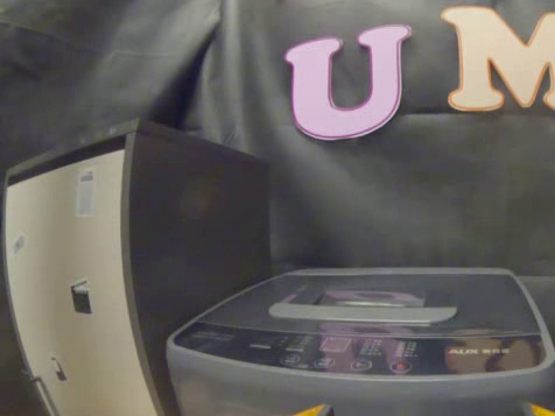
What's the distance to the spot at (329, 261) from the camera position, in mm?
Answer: 785 millimetres
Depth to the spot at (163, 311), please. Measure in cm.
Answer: 39 centimetres
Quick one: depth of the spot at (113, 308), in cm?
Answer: 37 centimetres
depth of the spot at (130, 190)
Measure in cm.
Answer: 36 centimetres
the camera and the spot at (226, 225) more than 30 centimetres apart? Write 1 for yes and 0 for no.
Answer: 1
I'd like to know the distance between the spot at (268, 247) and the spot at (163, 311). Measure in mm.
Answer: 267 millimetres
